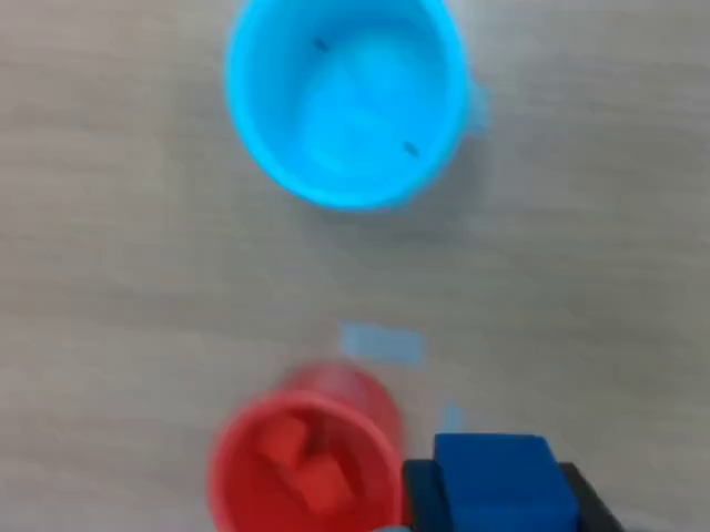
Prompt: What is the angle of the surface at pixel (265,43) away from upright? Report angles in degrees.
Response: 8

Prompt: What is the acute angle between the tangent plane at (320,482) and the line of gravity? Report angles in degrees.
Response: 63

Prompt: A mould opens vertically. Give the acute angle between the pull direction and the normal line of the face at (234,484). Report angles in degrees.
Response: 87

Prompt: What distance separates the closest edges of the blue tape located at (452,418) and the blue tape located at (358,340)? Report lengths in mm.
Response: 25

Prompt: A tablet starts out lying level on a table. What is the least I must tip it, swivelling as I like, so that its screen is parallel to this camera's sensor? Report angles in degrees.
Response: 13

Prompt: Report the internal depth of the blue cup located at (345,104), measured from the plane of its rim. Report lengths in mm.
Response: 70

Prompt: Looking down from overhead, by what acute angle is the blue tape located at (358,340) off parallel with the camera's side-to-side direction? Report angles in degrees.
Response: 5

